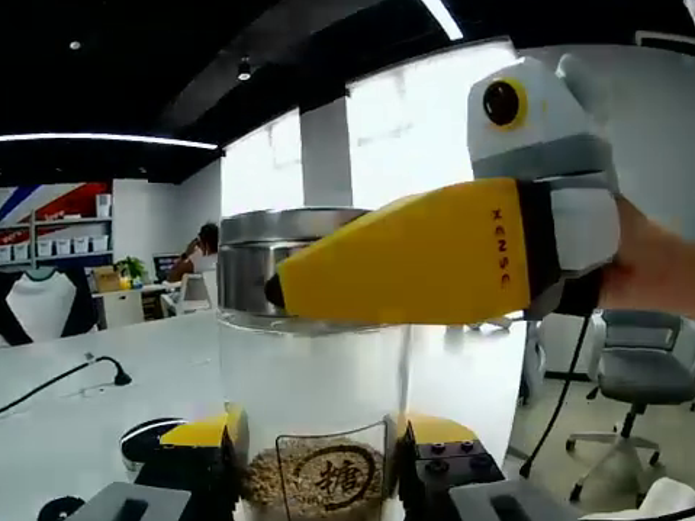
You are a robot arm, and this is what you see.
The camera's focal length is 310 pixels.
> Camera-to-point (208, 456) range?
around 0.070 meters
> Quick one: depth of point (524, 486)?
around 0.053 meters
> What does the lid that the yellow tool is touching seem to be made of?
It seems to be made of shiny metal.
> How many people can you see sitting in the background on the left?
Just one person
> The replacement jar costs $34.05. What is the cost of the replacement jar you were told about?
The replacement jar costs $34.05.
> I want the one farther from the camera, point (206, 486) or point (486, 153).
point (486, 153)
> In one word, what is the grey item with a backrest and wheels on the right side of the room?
Chair
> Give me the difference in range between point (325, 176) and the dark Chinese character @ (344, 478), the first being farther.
around 2.842 meters
